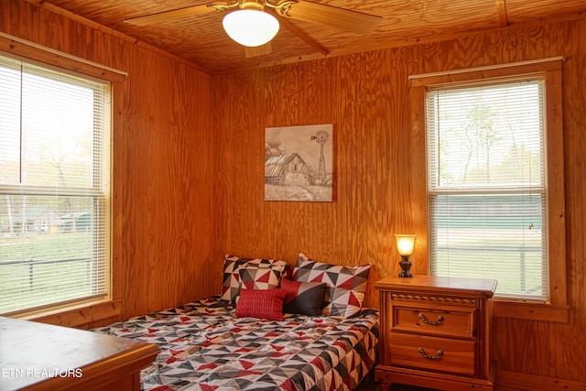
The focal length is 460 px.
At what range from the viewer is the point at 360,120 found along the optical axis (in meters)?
3.63

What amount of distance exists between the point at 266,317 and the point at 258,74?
2.09 m

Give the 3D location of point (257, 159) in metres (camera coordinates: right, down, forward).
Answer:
(-0.31, -0.31, 4.01)

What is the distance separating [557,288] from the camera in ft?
9.78

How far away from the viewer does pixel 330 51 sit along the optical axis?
12.2 ft

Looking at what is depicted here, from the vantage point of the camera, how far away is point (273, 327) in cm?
301

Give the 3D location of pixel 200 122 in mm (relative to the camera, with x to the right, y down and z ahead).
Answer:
(-818, -645, 4047)

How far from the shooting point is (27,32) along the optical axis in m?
2.66

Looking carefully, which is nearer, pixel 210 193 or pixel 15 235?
pixel 15 235

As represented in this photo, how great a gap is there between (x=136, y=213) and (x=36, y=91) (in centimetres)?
106

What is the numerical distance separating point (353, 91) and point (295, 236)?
4.18 ft

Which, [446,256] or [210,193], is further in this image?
[210,193]

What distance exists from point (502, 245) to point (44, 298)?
2.97m

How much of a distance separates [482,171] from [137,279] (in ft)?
8.51

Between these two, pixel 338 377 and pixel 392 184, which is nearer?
pixel 338 377

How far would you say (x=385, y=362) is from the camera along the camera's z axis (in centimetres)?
295

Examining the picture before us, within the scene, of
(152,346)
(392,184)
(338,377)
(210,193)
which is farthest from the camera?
(210,193)

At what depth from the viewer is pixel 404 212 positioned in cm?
346

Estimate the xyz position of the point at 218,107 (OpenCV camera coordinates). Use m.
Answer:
(-0.68, -0.80, 4.19)

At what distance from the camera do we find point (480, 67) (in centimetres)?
324

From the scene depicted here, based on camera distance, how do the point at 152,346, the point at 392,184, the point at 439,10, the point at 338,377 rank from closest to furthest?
the point at 152,346 < the point at 338,377 < the point at 439,10 < the point at 392,184

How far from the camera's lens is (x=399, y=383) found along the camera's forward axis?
9.62ft

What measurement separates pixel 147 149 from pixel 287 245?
136 centimetres
